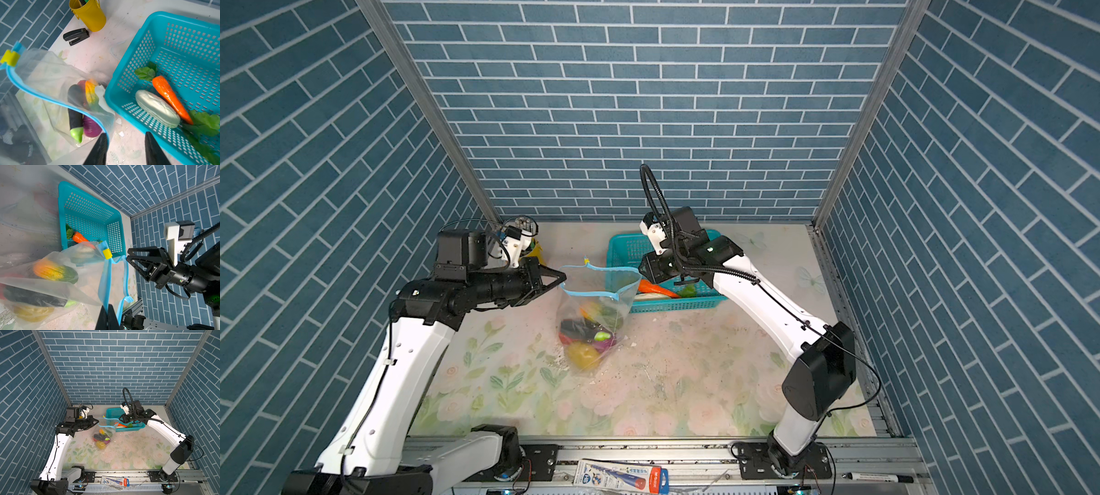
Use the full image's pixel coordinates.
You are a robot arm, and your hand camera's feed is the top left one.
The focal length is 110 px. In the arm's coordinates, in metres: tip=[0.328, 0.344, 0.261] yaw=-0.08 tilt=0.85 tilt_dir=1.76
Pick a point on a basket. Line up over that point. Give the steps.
Basket: at (201, 23)
Where the gripper would land: (143, 126)
Gap right in the image ≈ 0.145 m
Gap up in the image ≈ 0.202 m
Image right, in the arm's axes = (cos(yaw), sin(yaw)) = (cos(-0.08), sin(-0.08)) = (0.997, -0.080)
Image up, in the arm's axes = (-sin(yaw), cos(yaw)) = (0.080, 0.997)
Move = gap right × image right + gap up × image up = 0.145 × (0.997, -0.080) + 0.202 × (0.080, 0.997) = (0.161, 0.190) m
Target = tip + move = (0.328, 0.344) + (0.161, 0.190) = (0.489, 0.534) m
Distance to move = √(0.161² + 0.190²) = 0.249 m
Lined up already (within 0.02 m)? 0.249 ≥ 0.02, so no
